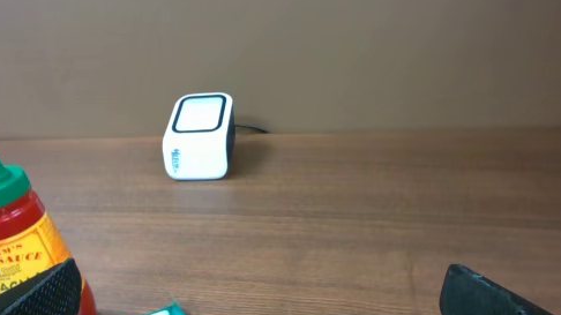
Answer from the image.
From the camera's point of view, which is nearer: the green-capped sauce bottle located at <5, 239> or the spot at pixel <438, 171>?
the green-capped sauce bottle located at <5, 239>

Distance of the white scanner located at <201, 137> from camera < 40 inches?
yes

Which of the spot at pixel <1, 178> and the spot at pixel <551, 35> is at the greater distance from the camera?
the spot at pixel <551, 35>

